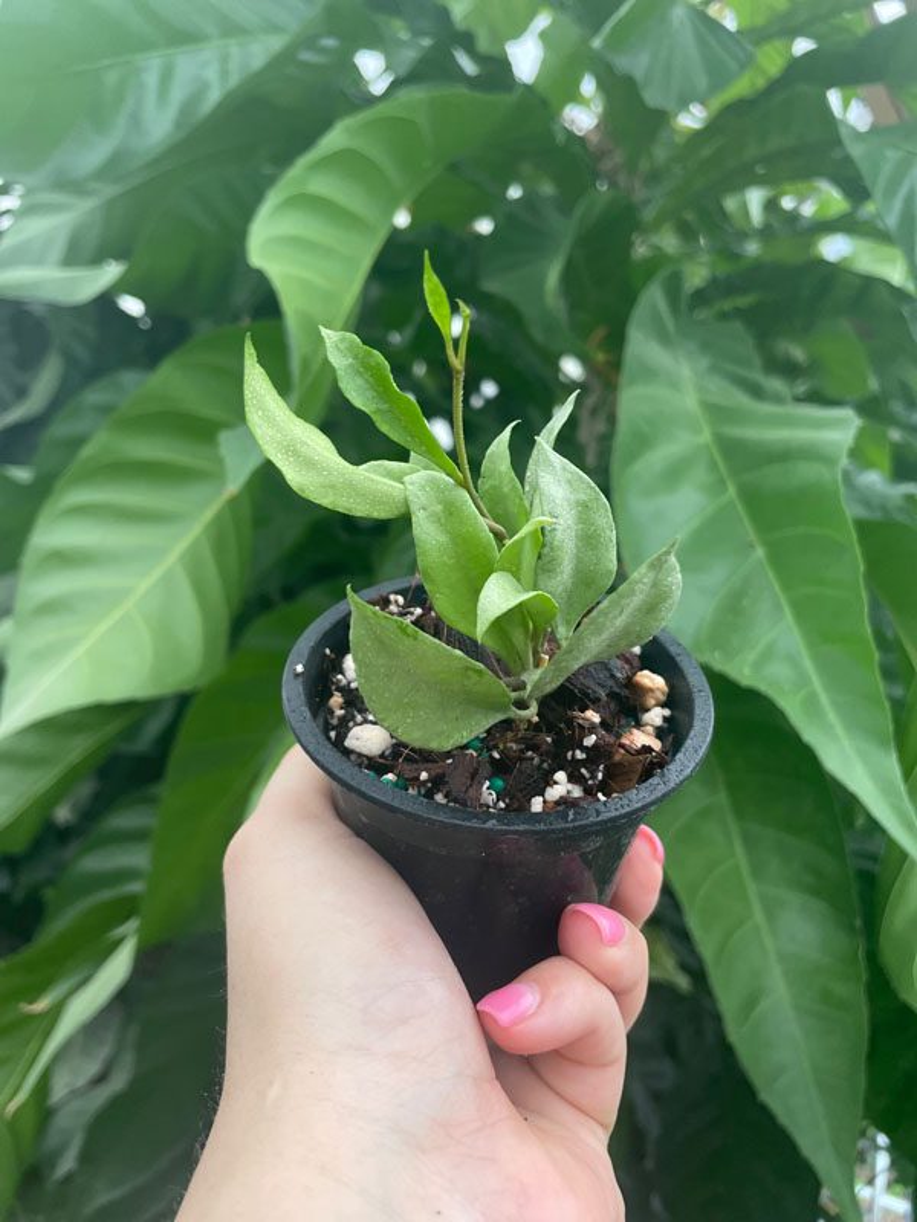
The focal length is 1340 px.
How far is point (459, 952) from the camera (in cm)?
34.9
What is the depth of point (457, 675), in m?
0.270
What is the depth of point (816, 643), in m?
0.375
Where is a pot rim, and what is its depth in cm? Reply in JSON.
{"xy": [489, 816], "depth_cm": 28.4}
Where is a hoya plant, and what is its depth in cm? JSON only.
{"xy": [465, 549], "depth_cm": 27.3}
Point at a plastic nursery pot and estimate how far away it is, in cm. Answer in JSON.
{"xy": [491, 850], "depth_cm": 30.0}
